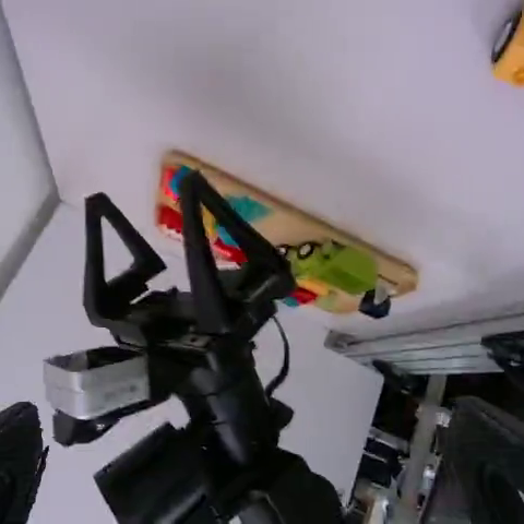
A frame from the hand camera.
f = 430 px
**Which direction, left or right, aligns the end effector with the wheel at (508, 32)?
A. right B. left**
A.

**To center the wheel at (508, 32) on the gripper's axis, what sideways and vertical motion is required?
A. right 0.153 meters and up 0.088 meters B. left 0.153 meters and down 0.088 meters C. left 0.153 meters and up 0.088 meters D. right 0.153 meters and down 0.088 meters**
A.

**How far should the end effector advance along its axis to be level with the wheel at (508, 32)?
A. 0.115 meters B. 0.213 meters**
B.

